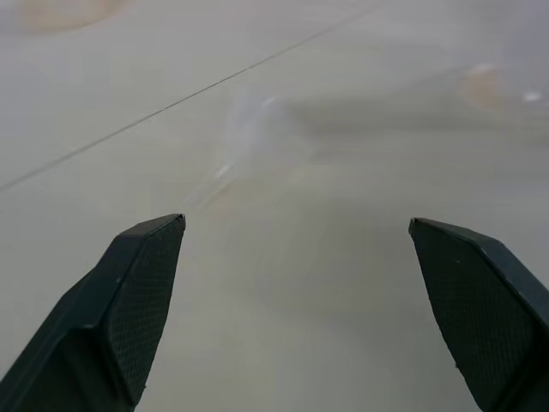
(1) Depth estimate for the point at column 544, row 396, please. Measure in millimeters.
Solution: 55 millimeters
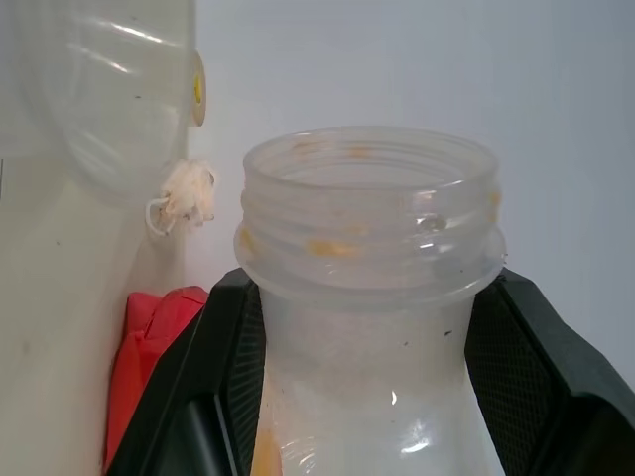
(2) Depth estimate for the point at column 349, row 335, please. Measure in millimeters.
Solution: 76 millimeters
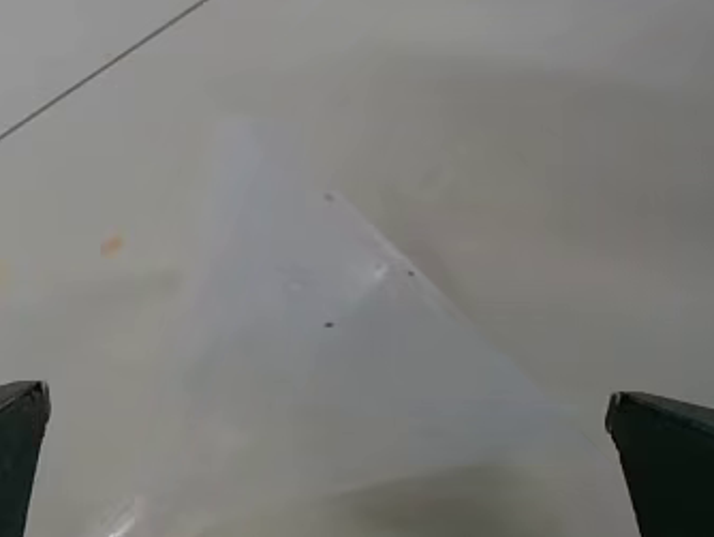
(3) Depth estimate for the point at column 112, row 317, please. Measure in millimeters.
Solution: 133 millimeters
